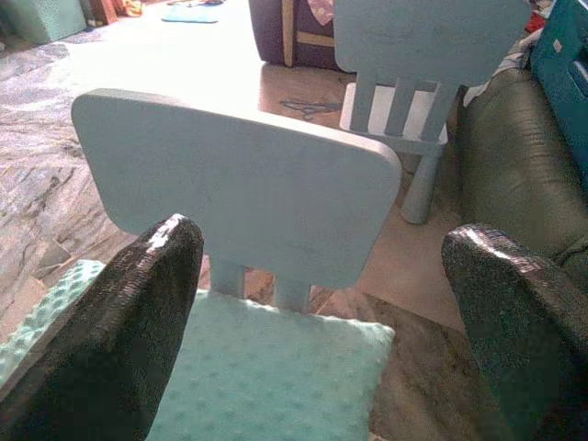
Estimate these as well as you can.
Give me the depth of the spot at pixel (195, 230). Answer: 9.8 cm.
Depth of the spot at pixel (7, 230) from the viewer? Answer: 114.8 cm.
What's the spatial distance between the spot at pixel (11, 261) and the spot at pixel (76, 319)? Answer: 128.0 cm.
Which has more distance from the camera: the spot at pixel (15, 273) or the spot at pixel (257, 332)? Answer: The spot at pixel (15, 273).
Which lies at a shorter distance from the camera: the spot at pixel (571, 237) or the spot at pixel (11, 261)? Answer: The spot at pixel (571, 237).
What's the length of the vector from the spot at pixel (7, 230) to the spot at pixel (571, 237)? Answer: 142.4 cm.
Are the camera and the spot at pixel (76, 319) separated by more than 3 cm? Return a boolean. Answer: True
